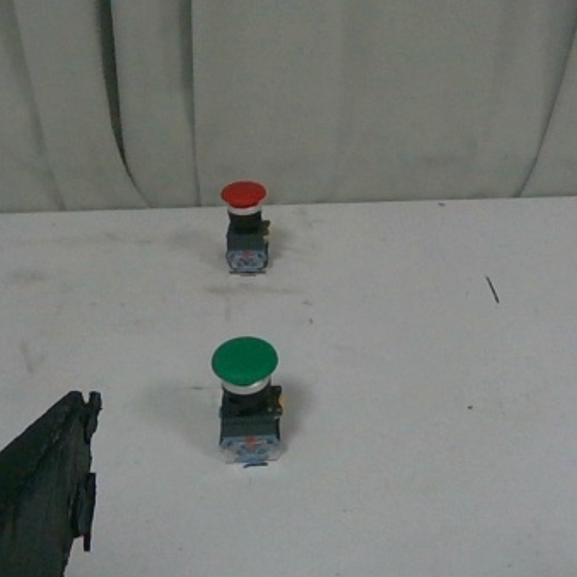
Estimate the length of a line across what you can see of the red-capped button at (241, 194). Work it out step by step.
Actual size ≈ 3.8 cm
Edges: (221, 194), (265, 194)
Apparent size = 265 - 221 = 44 px
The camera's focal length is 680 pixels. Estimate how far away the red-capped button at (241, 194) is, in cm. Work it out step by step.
Distance = focal length · actual size / apparent size = 680 · 3.8 / 44 = 58.7 cm
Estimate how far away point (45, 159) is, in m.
0.678
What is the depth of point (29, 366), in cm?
50.9
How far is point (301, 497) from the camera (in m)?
0.401
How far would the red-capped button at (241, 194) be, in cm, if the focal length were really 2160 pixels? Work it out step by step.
Distance = focal length · actual size / apparent size = 2160 · 3.8 / 44 = 186.5 cm
